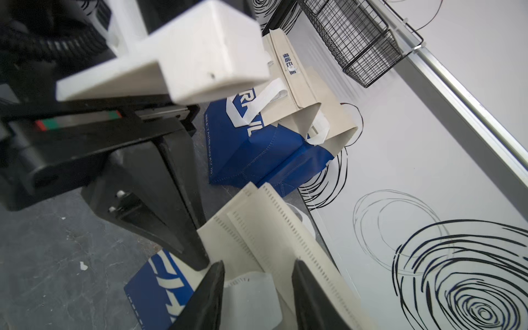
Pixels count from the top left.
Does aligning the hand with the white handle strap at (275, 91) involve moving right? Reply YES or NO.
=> YES
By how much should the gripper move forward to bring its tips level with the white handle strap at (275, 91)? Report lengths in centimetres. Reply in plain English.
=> Ignoring sideways offset, the white handle strap at (275, 91) is ahead of the fingertips along the gripper's pointing direction by 23.7 cm.
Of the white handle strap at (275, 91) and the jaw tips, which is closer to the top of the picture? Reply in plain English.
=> The white handle strap at (275, 91) is nearer the top of the picture than the jaw tips.
